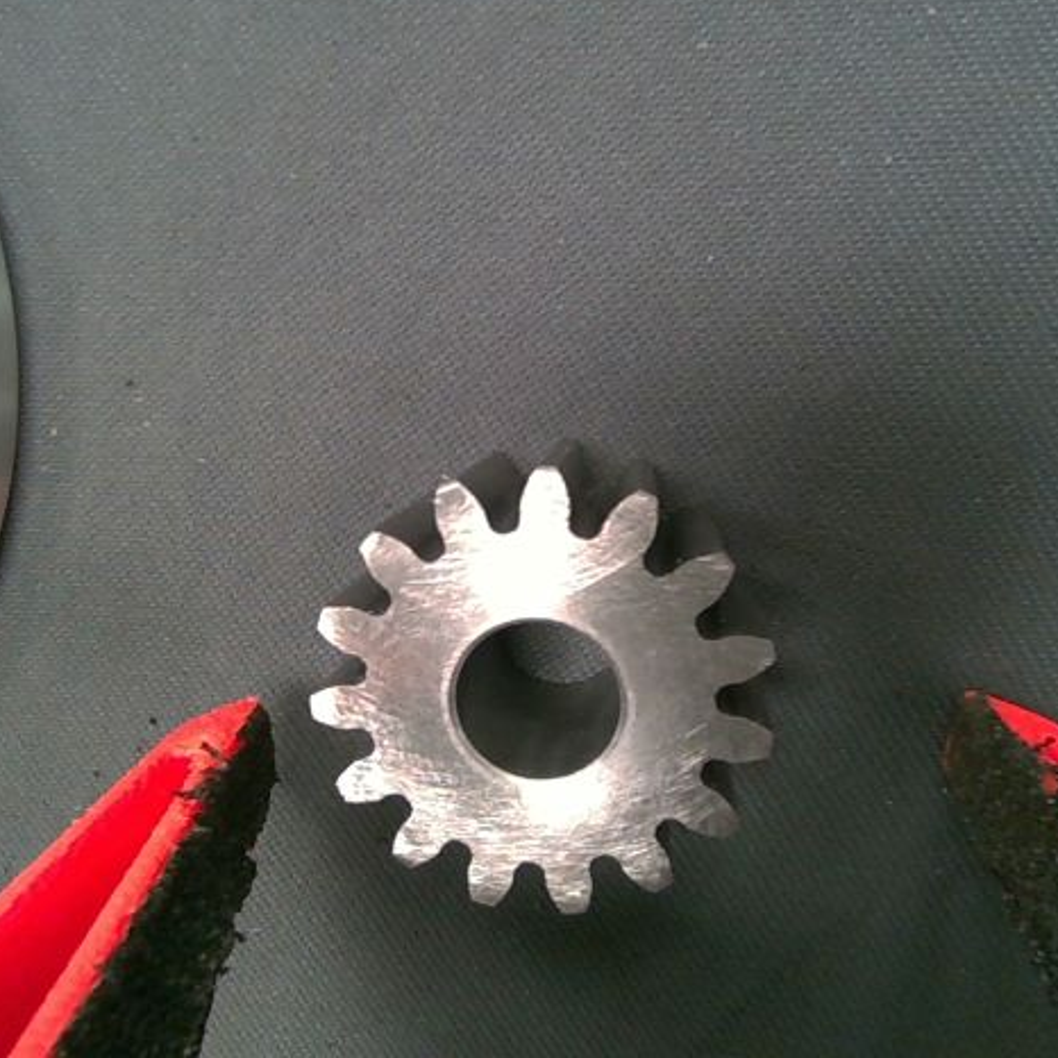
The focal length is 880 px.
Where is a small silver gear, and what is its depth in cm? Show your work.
Position in the image: (496, 580)
Endpoints: (530, 863), (560, 469)
Size in pixels = √((560 − 530)² + (863 − 469)²) = 395 px
Actual size ≈ 3.7 cm
Distance from the camera = focal length × actual size ÷ size in pixels = 880 × 3.7 ÷ 395 = 8.2 cm
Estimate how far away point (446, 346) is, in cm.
9.7
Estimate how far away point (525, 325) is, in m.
0.096
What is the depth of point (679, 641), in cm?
7.9
